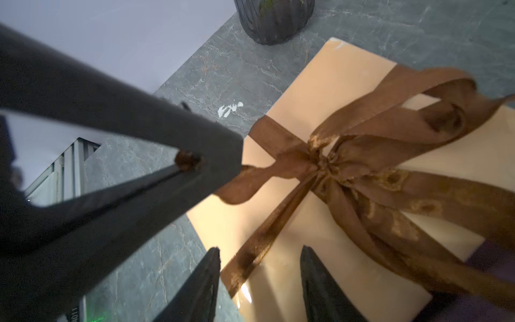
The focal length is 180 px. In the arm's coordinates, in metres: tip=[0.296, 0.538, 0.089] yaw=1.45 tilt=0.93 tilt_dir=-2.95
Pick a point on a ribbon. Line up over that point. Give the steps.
Ribbon: pixel (250, 250)
Spot straight below the gripper: (264, 258)
Gap right in the image ≈ -0.008 m
Gap up in the image ≈ 0.003 m
Image right, in the arm's axes = (cos(yaw), sin(yaw)) = (cos(1.45), sin(1.45)) = (0.121, 0.993)
Image up, in the arm's axes = (-sin(yaw), cos(yaw)) = (-0.993, 0.121)
Move = gap right · image right + gap up · image up = -0.008 · (0.121, 0.993) + 0.003 · (-0.993, 0.121) = (-0.004, -0.008) m
Goal = tip + move = (0.296, 0.538) + (-0.004, -0.008) = (0.292, 0.530) m
Distance to move = √((-0.004)² + (-0.008)²) = 0.009 m
Already lined up (within 0.02 m)? 0.009 < 0.02, so yes
